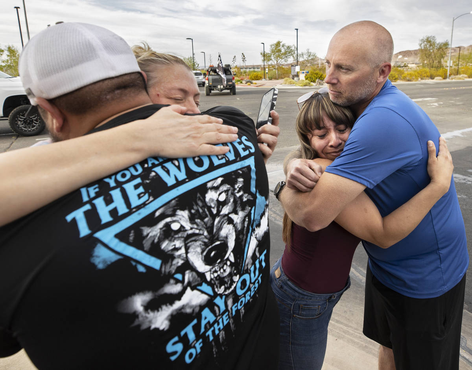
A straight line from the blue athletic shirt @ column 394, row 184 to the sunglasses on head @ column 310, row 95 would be 0.45 m long.
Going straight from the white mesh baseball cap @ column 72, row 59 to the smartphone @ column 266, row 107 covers 0.60 m.
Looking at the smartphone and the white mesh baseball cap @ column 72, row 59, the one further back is the smartphone.
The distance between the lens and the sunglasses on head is 1.52 m.
